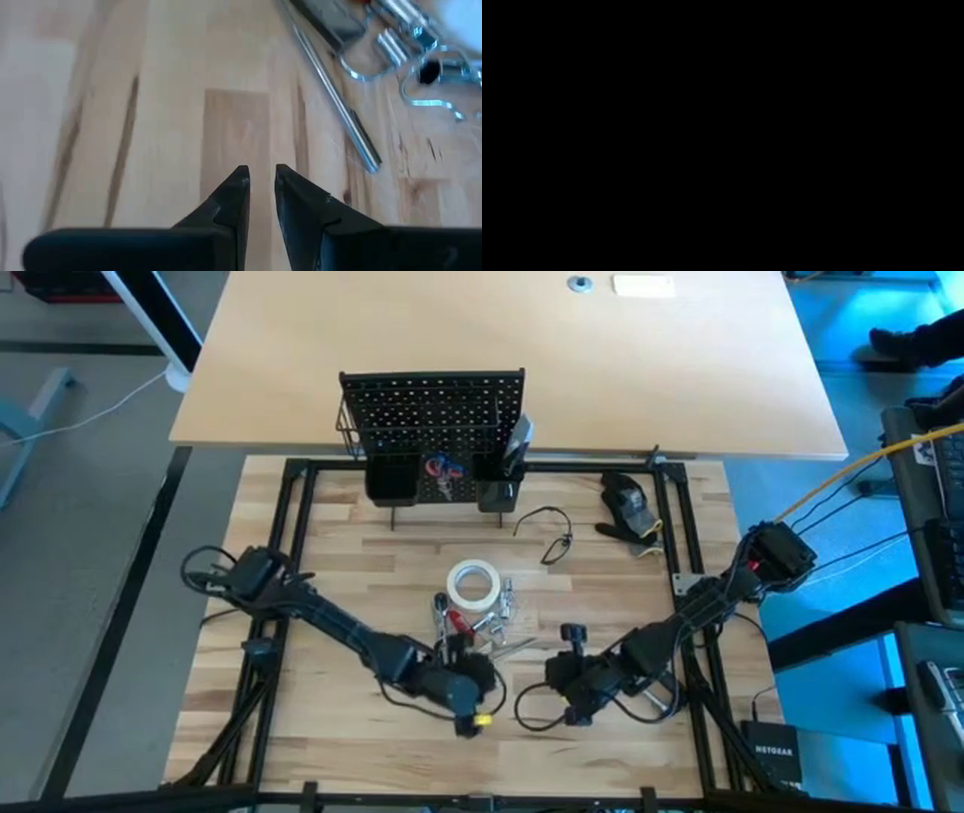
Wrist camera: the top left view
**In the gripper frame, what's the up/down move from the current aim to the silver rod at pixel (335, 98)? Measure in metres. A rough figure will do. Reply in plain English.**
In the end effector frame, the vertical misalignment between the approach axis and the silver rod at pixel (335, 98) is 0.02 meters up.

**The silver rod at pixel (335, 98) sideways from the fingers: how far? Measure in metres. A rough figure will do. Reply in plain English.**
Compared with the fingertips, the silver rod at pixel (335, 98) sits off to the side by 0.05 meters right.

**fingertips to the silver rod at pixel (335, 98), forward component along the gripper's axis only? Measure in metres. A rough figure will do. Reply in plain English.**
Along the gripper's pointing direction, the silver rod at pixel (335, 98) lies ahead of the fingertips by 0.07 meters.

